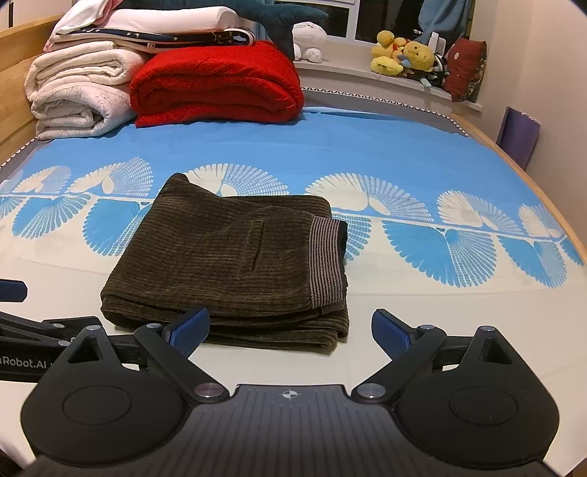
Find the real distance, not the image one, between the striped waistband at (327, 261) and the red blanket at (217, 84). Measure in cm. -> 72.9
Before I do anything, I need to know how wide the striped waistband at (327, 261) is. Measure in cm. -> 4.2
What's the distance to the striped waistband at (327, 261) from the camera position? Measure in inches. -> 13.4
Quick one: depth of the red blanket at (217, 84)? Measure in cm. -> 75.1
